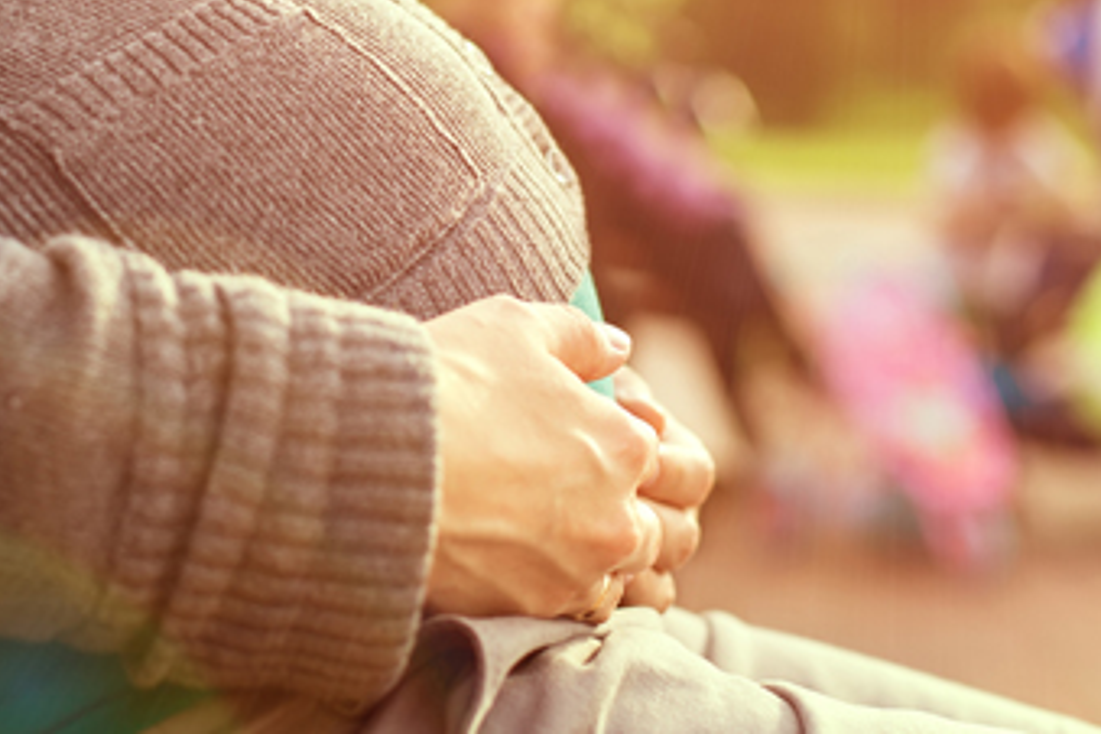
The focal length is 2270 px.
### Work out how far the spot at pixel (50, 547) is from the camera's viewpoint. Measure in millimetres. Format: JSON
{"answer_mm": 597}

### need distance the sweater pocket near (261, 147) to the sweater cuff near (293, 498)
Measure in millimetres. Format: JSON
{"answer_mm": 106}

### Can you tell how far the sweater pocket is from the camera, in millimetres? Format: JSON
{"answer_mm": 646}

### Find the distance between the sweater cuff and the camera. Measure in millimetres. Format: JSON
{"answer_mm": 600}

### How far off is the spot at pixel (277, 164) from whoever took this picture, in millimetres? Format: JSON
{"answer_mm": 647}

